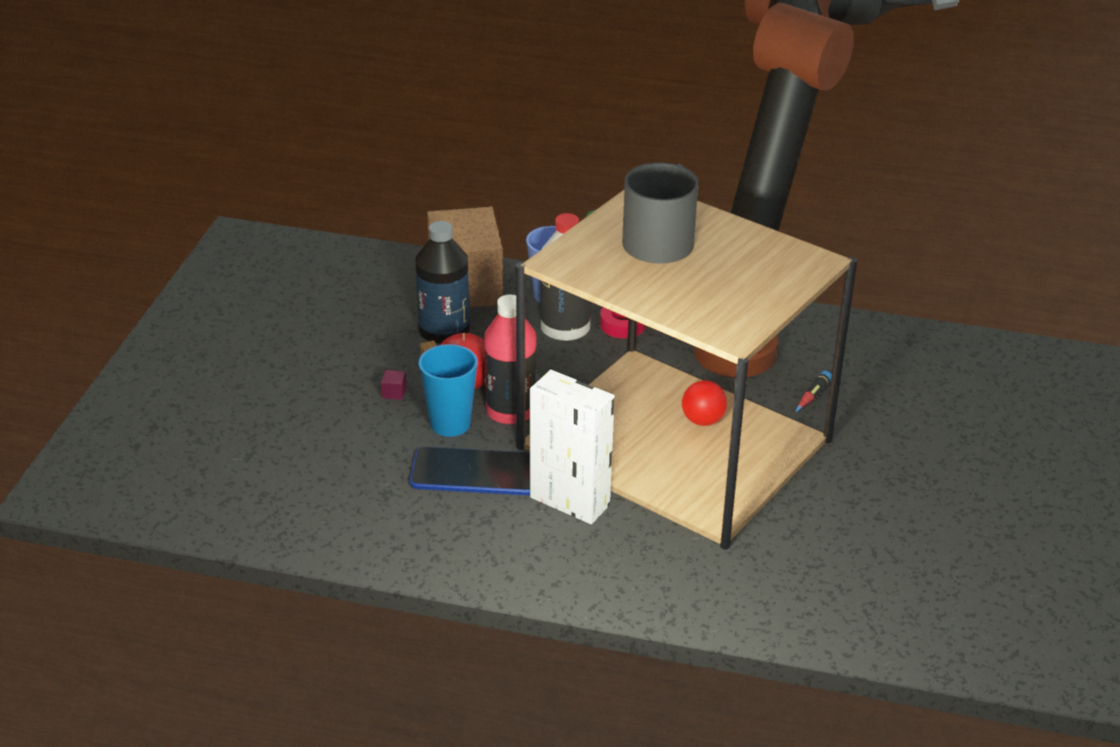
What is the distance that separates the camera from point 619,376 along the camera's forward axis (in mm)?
2227

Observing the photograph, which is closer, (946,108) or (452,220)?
(452,220)

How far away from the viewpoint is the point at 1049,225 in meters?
4.113

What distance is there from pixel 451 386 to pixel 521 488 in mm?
151

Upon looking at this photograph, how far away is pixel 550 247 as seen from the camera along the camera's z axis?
1992mm

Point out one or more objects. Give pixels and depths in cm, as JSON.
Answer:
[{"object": "bottle", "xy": [442, 286], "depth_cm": 223.7}, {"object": "box", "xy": [571, 446], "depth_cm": 196.1}]

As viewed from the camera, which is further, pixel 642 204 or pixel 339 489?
pixel 339 489

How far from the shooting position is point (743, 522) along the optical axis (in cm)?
200.7

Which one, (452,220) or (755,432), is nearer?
(755,432)

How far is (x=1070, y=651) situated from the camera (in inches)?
73.27

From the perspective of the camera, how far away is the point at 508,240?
403.2cm

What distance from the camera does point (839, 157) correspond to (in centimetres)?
435.9

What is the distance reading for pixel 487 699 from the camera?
289.9 cm

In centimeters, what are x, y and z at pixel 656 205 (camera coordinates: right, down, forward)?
(10.8, -18.8, 192.1)

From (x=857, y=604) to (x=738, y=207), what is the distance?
0.533 meters

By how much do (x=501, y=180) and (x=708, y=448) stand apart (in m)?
2.231

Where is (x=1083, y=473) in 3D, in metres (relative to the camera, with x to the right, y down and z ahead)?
(0.640, 0.122, 2.097)

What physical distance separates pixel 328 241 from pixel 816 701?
3.774ft
